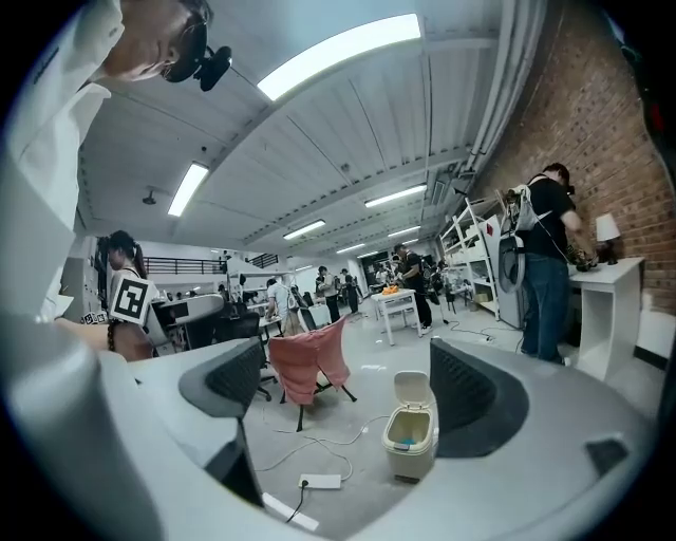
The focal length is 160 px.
Do you think the surface at (x=282, y=176) or the surface at (x=380, y=184) is closer to the camera? -> The surface at (x=282, y=176)
Do you think the surface at (x=363, y=259) or the surface at (x=233, y=277) is closer to the camera? -> The surface at (x=233, y=277)
Do you think the surface at (x=398, y=196) or the surface at (x=356, y=367) is closer to the camera? -> The surface at (x=356, y=367)
what depth is the surface at (x=344, y=181) at
In meters, please. -> 2.75 m
How far does the surface at (x=380, y=184) sit from the surface at (x=233, y=277) (meters)? -> 4.14 m
